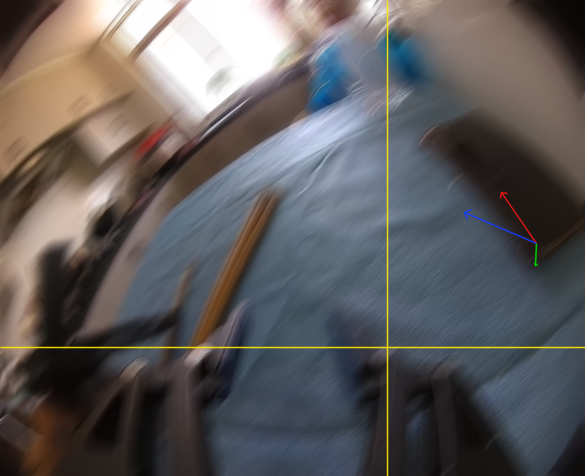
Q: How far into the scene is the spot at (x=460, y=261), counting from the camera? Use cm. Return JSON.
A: {"estimate_cm": 10.0}
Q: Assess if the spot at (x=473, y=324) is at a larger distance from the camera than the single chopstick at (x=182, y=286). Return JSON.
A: {"estimate": false}
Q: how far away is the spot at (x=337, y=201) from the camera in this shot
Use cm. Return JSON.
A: {"estimate_cm": 19.4}
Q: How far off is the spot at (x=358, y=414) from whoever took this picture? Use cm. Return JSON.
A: {"estimate_cm": 8.6}
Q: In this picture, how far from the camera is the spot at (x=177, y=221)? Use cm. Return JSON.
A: {"estimate_cm": 48.4}
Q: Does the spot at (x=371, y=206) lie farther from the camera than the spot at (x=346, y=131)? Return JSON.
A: {"estimate": false}
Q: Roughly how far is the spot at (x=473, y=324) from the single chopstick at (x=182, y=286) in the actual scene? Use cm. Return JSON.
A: {"estimate_cm": 29.2}
